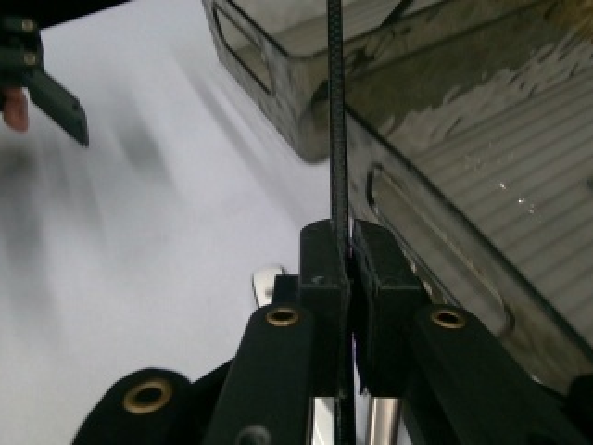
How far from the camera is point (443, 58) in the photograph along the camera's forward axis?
229 millimetres

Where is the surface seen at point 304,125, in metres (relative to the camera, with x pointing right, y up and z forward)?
(0.005, 0.056, 0.233)

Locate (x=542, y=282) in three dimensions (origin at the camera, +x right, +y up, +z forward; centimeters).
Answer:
(12.1, -3.0, 19.7)

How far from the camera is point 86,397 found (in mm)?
190

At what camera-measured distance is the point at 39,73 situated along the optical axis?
0.706 ft

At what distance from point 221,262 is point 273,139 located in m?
0.10

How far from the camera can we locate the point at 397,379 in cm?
7.5

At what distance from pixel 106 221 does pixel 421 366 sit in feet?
0.77

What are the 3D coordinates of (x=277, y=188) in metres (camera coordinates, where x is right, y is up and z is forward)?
(-0.012, 0.021, 0.252)

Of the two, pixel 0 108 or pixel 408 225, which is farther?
pixel 0 108

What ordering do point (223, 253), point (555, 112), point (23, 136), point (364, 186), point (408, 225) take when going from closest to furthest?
point (408, 225) < point (364, 186) < point (223, 253) < point (555, 112) < point (23, 136)

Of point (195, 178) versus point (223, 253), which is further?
point (195, 178)

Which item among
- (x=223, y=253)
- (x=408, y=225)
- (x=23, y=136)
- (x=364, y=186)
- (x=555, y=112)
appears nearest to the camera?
(x=408, y=225)

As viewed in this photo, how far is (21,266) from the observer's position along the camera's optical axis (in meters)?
0.24

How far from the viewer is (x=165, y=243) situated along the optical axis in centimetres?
23.6

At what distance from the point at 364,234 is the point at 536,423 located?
52mm

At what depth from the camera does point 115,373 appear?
0.20 m

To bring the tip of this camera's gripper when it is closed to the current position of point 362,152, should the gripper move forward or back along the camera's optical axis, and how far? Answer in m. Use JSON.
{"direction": "forward", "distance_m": 0.065}

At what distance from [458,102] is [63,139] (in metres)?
0.28

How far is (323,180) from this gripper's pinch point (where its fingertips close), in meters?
0.14

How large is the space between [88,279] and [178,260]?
2.06 inches

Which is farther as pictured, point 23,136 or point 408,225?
point 23,136

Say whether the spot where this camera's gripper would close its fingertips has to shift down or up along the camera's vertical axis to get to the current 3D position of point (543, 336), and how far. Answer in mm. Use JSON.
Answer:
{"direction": "down", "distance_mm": 28}

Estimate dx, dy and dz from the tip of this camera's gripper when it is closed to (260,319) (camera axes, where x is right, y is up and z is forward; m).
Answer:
(-0.016, -0.010, -0.044)

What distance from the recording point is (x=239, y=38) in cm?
25.4

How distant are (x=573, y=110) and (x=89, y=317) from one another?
0.32 metres

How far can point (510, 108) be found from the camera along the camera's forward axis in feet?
0.88
